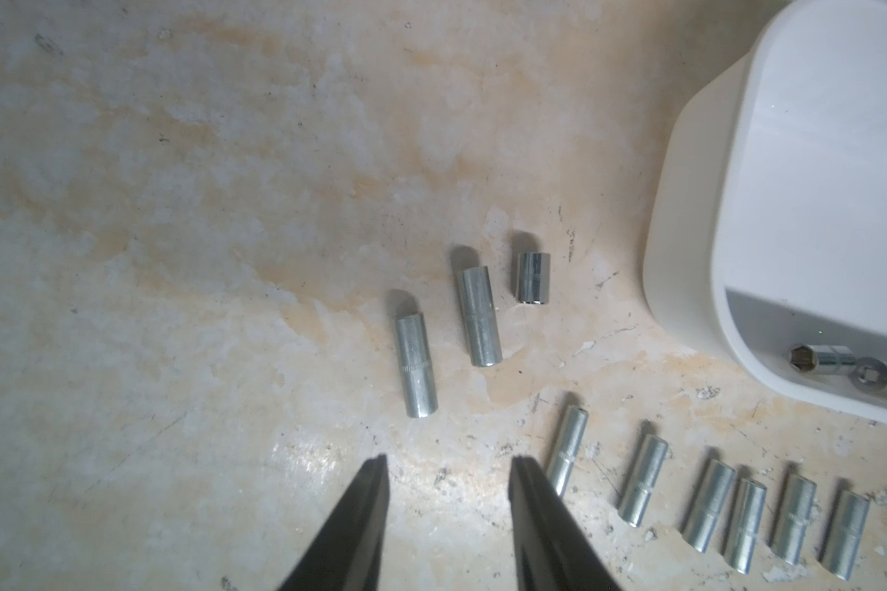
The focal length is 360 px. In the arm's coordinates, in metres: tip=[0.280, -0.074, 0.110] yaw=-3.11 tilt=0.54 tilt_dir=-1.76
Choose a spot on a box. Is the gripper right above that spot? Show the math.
Box: at (790, 173)
Going straight down, the gripper lands at: (437, 389)
Error right in the picture ≈ 0.215 m
Error up in the picture ≈ 0.112 m
Picture right, in the arm's axes = (cos(yaw), sin(yaw)) = (cos(-3.11), sin(-3.11)) = (-1.000, -0.032)
Picture up, in the arm's axes = (-sin(yaw), cos(yaw)) = (0.032, -1.000)
Move = error right × picture right + error up × picture up = 0.215 × (-1.000, -0.032) + 0.112 × (0.032, -1.000) = (-0.211, -0.119) m
Target = tip + move = (0.280, -0.074) + (-0.211, -0.119) = (0.069, -0.193) m
Length of the move = √((-0.211)² + (-0.119)²) = 0.242 m
Lined up (within 0.02 m)? 0.242 ≥ 0.02, so no
